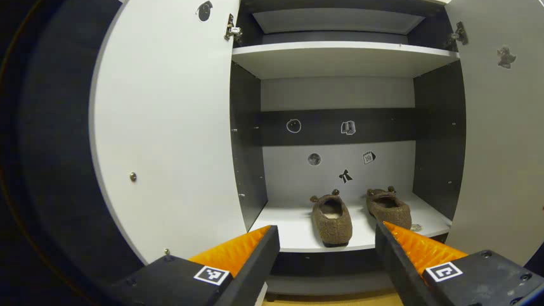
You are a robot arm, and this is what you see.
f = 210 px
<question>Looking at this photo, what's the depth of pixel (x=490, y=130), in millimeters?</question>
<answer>I'd say 190 millimeters.</answer>
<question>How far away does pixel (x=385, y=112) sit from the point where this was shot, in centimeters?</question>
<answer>I'd say 53.5 centimeters.</answer>
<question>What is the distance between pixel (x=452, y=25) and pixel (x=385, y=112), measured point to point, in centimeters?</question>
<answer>They're about 36.6 centimeters apart.</answer>
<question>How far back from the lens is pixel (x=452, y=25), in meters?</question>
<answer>Its depth is about 0.216 meters.</answer>
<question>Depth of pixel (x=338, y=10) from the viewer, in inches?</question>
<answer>14.8 inches from the camera.</answer>
